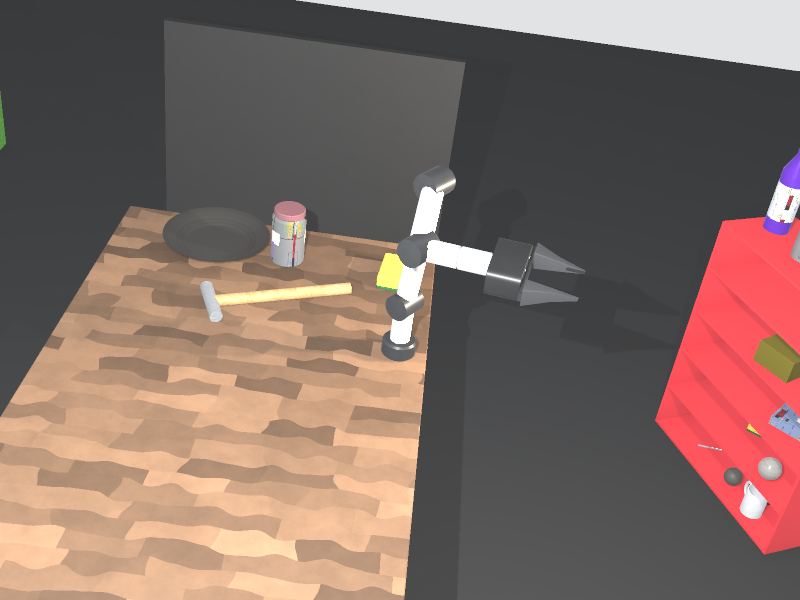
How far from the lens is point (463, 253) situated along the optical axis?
1.705 meters

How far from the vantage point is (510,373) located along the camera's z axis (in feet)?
11.626

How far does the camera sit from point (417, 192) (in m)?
1.797

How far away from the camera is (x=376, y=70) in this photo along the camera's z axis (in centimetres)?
251.3

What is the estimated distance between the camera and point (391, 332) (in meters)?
1.998

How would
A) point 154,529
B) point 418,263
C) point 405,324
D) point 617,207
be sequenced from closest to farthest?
point 154,529 → point 418,263 → point 405,324 → point 617,207

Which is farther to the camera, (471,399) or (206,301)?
(471,399)

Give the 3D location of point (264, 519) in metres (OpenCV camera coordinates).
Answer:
(-0.217, 0.351, 1.629)

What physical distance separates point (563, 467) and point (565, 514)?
202 mm

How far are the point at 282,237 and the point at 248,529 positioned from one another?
2.510ft

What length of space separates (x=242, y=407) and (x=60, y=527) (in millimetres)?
396

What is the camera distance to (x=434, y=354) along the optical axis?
3583 mm

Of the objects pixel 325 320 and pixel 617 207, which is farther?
pixel 617 207

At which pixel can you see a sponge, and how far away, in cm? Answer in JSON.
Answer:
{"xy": [389, 273], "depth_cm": 220.8}

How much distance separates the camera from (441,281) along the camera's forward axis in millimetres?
3976

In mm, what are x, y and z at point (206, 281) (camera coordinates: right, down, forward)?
(-401, -38, 2112)

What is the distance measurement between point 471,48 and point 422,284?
4.183 m

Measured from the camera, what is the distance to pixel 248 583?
4.991 feet

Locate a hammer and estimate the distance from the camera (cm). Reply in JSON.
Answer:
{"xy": [265, 296], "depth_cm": 210.4}
